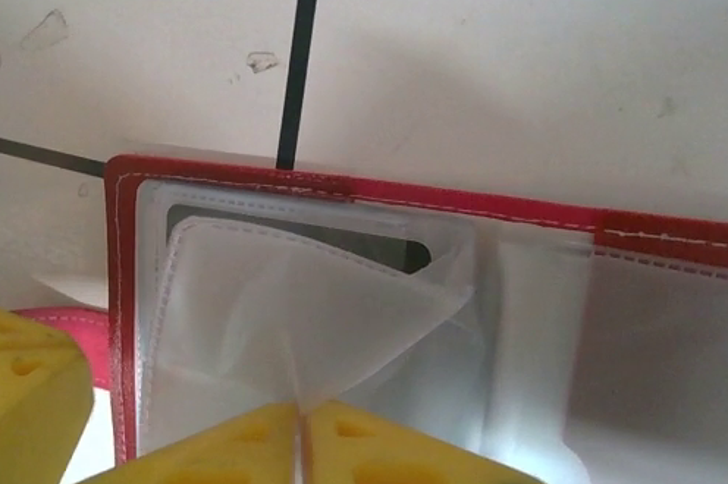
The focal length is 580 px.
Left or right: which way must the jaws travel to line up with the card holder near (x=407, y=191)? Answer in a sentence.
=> The card holder near (x=407, y=191) is positioned to the gripper's right.
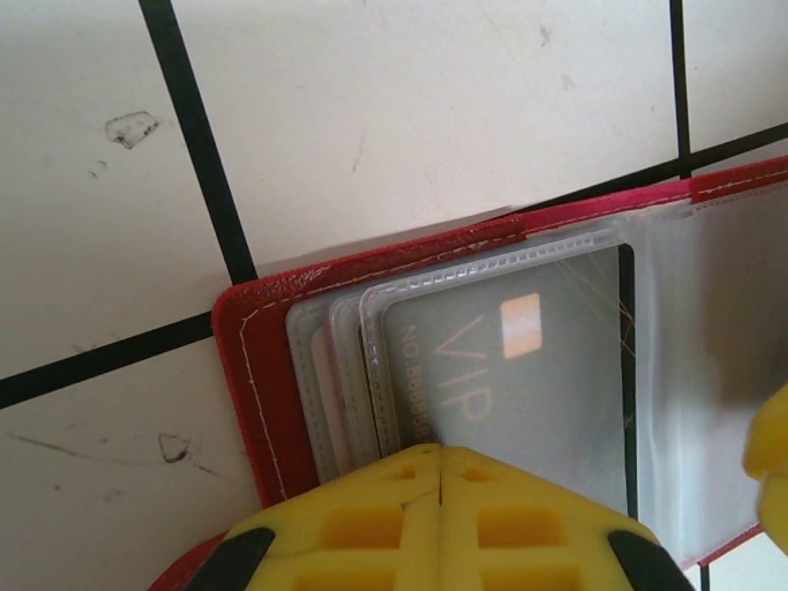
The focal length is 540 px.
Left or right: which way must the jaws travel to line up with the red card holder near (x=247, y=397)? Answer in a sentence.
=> The red card holder near (x=247, y=397) is positioned to the gripper's left.
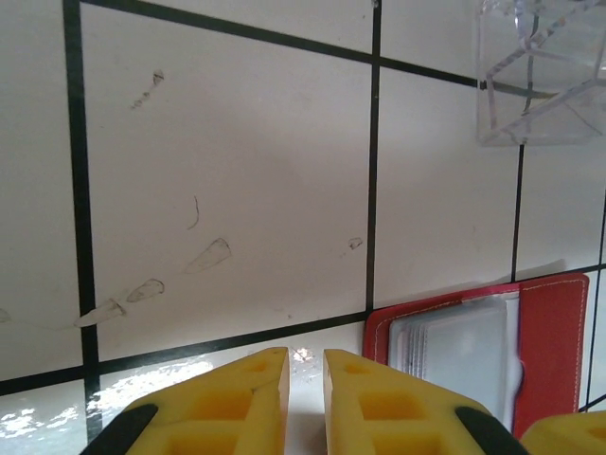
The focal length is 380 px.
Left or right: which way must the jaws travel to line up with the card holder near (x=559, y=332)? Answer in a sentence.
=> The card holder near (x=559, y=332) is positioned to the gripper's right.
